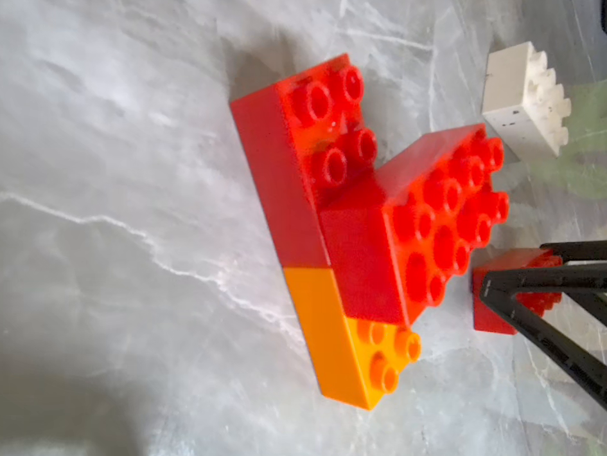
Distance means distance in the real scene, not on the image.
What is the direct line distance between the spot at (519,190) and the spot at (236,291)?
My estimate is 9.3in.

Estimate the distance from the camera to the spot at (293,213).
Estimated at 4.9in.

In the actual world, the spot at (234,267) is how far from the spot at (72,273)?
About 1.8in.

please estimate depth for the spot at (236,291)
The spot at (236,291) sits about 4.8in away.

